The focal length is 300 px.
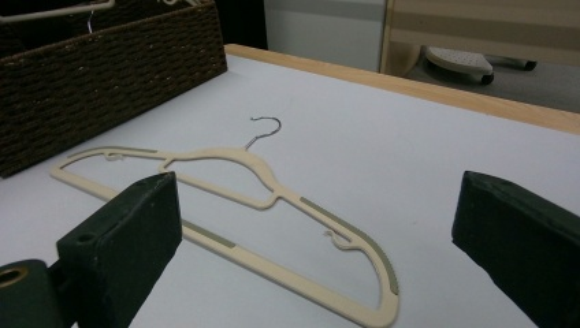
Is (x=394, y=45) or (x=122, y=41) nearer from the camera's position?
(x=122, y=41)

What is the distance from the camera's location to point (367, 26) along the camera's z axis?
1431 mm

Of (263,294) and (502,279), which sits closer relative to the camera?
(502,279)

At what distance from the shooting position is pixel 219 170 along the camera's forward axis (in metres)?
0.342

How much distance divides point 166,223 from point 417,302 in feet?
0.651

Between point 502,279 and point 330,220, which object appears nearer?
point 502,279

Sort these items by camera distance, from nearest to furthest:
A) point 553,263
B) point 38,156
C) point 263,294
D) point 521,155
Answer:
point 553,263 → point 263,294 → point 521,155 → point 38,156

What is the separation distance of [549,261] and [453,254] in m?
0.194

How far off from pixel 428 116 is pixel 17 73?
0.496 metres

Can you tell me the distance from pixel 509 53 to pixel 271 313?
142.9 centimetres

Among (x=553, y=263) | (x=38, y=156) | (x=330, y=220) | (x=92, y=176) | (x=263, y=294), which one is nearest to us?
(x=553, y=263)

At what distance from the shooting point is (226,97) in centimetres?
48.0

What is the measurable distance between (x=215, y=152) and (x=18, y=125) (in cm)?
23.3

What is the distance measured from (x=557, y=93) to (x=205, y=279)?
1.987 metres

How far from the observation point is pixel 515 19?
1.117 m

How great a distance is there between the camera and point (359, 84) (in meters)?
0.479

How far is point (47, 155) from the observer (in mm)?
380

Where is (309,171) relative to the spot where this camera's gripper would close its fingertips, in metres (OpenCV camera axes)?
(0.013, 0.002, 0.216)

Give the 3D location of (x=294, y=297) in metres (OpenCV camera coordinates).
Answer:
(0.004, 0.100, 0.222)

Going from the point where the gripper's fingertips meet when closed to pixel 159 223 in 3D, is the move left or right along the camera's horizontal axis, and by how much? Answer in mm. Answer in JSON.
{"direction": "left", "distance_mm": 43}

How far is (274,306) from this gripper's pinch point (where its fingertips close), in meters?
0.145

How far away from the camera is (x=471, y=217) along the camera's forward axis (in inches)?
3.36

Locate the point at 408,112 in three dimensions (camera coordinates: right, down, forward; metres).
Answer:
(0.161, -0.069, 0.403)

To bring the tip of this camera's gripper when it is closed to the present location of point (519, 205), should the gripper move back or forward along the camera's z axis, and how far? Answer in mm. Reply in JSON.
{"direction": "back", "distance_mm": 40}

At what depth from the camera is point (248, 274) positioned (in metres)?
0.239

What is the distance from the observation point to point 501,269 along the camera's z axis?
0.253 feet

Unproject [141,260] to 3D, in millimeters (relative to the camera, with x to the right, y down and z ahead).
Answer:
(-35, 23, 71)
